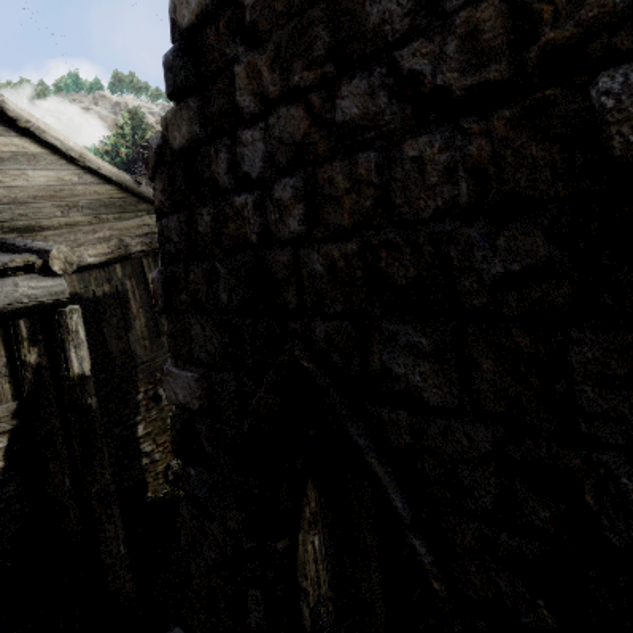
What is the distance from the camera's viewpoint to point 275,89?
286 cm

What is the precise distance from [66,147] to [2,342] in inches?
148

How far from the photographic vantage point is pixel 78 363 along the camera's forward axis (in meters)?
7.32

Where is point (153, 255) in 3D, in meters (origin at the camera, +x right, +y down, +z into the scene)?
(-3.57, -1.38, 10.77)

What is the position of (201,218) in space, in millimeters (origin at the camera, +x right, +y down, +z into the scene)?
(-885, -763, 3758)

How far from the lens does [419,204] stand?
7.35 ft

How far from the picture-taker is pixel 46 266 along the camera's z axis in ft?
23.3

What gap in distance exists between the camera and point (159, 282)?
172 inches

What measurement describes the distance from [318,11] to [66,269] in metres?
6.05

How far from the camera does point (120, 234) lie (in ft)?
33.4

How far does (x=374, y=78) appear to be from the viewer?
7.54 ft

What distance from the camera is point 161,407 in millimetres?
10941

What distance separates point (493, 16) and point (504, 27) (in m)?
0.07

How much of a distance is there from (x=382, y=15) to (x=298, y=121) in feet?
2.44

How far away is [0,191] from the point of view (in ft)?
27.7

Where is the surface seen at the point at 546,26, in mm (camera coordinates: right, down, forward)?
(798, -1018, 1706)
